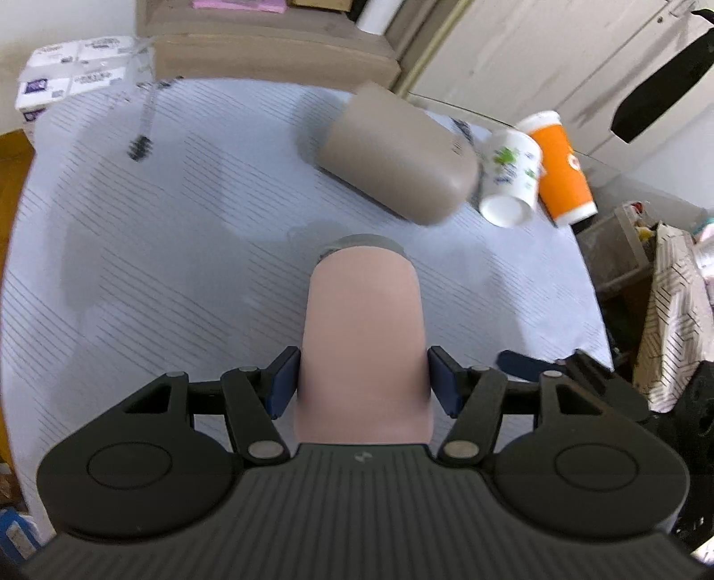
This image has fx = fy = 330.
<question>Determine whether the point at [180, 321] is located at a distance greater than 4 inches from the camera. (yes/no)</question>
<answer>Yes</answer>
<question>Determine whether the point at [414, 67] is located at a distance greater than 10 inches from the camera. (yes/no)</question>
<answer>Yes</answer>
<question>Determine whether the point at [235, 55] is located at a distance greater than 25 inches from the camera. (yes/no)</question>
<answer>No</answer>
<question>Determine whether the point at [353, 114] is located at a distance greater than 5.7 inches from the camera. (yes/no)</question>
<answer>Yes</answer>
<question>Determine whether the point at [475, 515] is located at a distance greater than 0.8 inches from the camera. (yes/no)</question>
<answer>Yes</answer>
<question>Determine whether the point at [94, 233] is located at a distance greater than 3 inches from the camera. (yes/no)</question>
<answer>Yes</answer>
